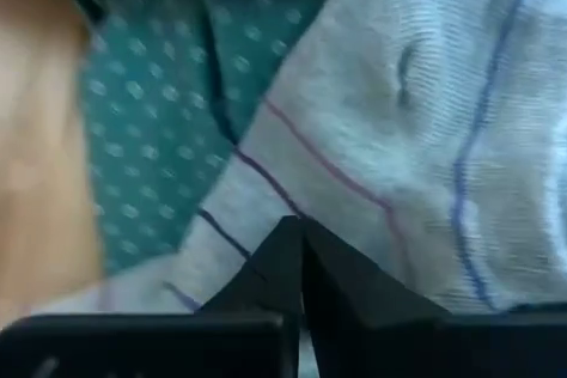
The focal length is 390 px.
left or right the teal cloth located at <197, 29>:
Left.
